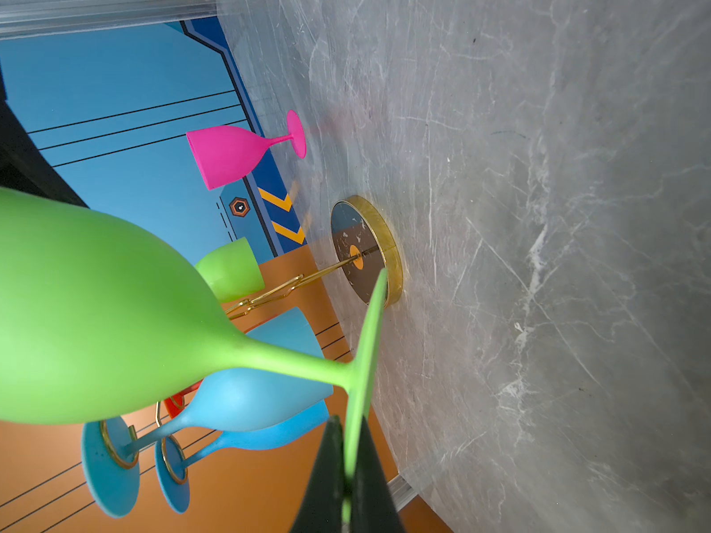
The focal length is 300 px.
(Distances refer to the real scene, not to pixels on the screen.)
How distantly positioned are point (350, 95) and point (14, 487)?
838mm

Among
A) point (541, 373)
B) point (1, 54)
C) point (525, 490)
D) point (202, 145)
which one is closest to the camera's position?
point (541, 373)

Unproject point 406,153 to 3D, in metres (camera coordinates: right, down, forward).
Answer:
(0.048, -0.100, 0.282)

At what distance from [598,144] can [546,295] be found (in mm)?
96

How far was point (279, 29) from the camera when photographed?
1.378ft

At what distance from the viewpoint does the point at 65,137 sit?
0.59 m

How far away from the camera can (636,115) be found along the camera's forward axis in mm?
138

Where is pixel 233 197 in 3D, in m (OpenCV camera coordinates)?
(-0.292, -0.153, 0.700)

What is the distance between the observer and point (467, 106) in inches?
8.23

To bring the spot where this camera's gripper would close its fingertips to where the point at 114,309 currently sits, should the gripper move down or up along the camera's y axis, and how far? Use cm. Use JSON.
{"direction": "up", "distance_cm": 3.7}

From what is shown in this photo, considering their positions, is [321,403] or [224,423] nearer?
[224,423]

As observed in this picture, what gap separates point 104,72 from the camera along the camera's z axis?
2.061 feet

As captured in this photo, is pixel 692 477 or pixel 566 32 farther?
pixel 692 477

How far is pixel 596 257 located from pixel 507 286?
0.07 meters

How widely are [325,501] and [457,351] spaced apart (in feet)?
0.96

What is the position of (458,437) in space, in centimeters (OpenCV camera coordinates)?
(13.4, 21.0, 40.0)

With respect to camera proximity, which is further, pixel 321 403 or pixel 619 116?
pixel 321 403

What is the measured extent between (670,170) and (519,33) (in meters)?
0.10

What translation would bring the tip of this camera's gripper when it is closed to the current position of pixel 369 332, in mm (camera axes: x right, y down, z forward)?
(8, -30, 1)

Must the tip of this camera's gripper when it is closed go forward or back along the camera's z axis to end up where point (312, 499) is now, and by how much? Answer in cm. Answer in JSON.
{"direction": "back", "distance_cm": 3.3}

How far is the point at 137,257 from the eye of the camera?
10.0 centimetres

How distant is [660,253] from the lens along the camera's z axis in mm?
150

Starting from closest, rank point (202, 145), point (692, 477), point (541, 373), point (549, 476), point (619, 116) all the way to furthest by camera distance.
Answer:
point (619, 116) → point (692, 477) → point (541, 373) → point (549, 476) → point (202, 145)

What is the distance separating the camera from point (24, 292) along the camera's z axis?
82 millimetres

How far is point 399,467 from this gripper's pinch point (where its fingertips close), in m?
0.73

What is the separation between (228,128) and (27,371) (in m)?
0.43

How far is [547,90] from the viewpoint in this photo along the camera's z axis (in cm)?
16.4
